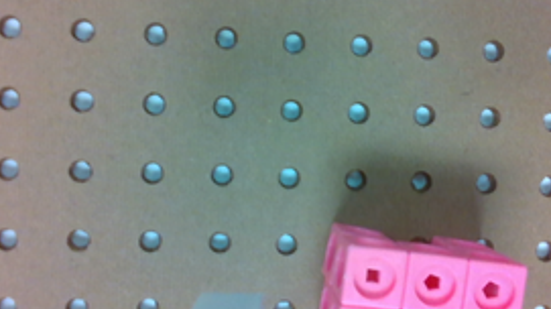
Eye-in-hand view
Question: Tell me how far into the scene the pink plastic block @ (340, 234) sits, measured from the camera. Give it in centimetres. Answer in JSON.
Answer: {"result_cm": 21.8}

